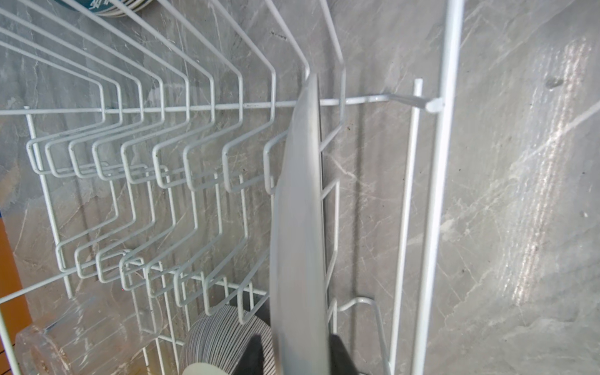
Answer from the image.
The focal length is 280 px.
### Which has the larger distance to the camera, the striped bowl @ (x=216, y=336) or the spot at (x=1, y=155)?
the spot at (x=1, y=155)

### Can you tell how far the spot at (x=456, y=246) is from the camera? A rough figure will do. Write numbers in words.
two hundred two millimetres

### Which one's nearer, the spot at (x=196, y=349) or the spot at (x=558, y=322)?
the spot at (x=558, y=322)

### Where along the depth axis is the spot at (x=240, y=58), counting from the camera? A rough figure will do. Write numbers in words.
two hundred twenty-five millimetres

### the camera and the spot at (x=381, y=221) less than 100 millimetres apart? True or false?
false

